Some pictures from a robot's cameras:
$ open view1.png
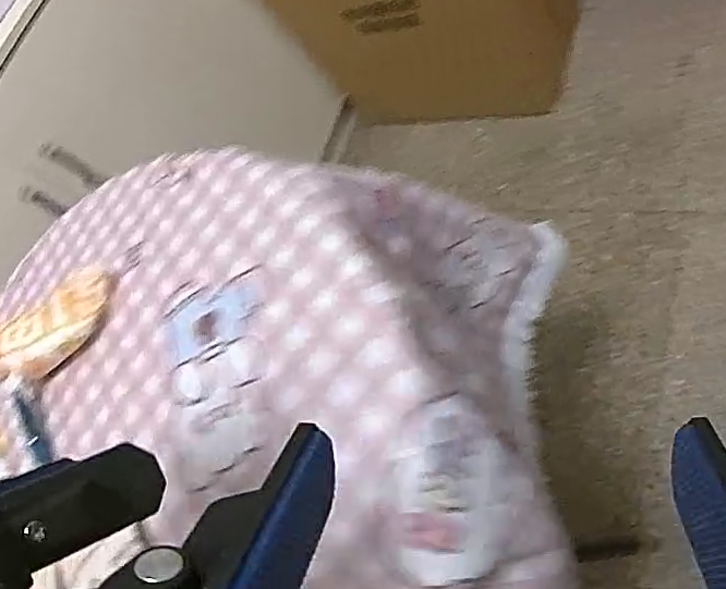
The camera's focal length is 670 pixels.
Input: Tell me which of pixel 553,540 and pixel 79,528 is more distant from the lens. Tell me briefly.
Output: Pixel 553,540, I'd say.
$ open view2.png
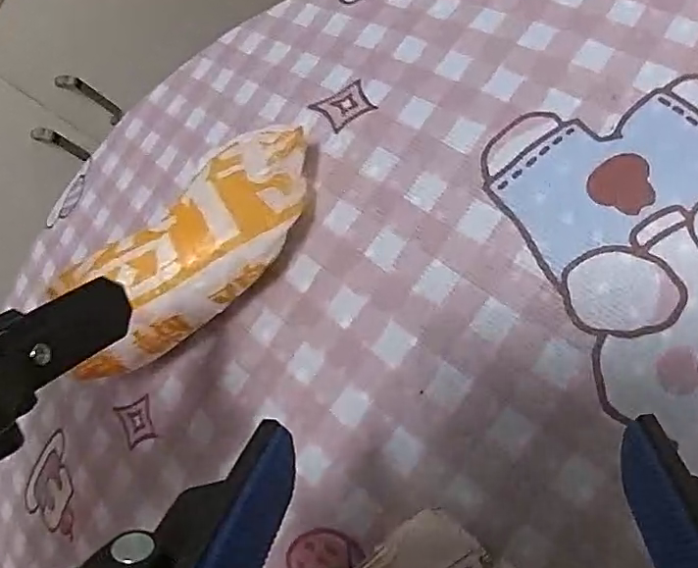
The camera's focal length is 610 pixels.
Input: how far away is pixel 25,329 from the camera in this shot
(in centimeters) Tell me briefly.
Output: Around 13.7 centimetres.
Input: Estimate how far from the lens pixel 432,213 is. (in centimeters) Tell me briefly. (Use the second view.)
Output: Looks like 20.0 centimetres.
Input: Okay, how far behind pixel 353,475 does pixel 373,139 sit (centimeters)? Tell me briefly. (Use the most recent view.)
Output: Around 3.9 centimetres, I think.
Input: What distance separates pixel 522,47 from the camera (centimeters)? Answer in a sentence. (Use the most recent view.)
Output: I'd estimate 20.3 centimetres.
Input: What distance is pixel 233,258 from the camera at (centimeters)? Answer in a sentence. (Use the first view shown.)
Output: It's 41.2 centimetres away.
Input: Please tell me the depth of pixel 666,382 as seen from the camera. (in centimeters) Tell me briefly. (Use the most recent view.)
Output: 14.4 centimetres.
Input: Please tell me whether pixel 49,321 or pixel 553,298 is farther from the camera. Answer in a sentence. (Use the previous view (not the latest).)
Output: Pixel 553,298 lies farther out.
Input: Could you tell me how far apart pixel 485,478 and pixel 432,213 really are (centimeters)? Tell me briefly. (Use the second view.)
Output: 8.8 centimetres or so.
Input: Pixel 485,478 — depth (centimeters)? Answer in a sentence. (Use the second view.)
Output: Its depth is about 16.3 centimetres.
